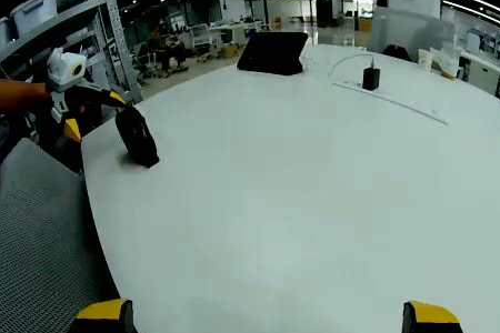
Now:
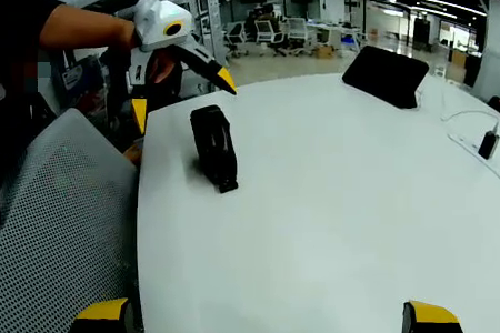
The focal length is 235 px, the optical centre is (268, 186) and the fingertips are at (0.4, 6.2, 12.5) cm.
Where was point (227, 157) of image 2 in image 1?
[147, 141]
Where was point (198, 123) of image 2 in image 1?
[121, 123]
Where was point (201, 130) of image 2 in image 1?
[124, 127]
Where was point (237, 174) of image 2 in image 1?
[157, 151]
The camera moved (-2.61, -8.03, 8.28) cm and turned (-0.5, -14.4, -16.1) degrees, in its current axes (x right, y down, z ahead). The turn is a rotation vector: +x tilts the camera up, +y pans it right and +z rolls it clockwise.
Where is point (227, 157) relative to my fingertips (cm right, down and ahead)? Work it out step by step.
Match in image 1: (147, 141)
Lens distortion: too large to triangulate
Depth by eye ≈ 28.6 cm
Right of the camera ≈ -5.1 cm
Down from the camera ≈ -3.7 cm
Offset = (right, down, depth) − fingertips = (-5.1, -3.7, 28.6) − (0.4, 6.2, 12.5) = (-5.5, -9.9, 16.1) cm
Between the fingers? no
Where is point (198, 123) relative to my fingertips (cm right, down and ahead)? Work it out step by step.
Match in image 1: (121, 123)
Lens distortion: too large to triangulate
Depth by eye ≈ 28.4 cm
Right of the camera ≈ -9.0 cm
Down from the camera ≈ -8.1 cm
Offset = (right, down, depth) − fingertips = (-9.0, -8.1, 28.4) − (0.4, 6.2, 12.5) = (-9.4, -14.3, 15.9) cm
Between the fingers? no
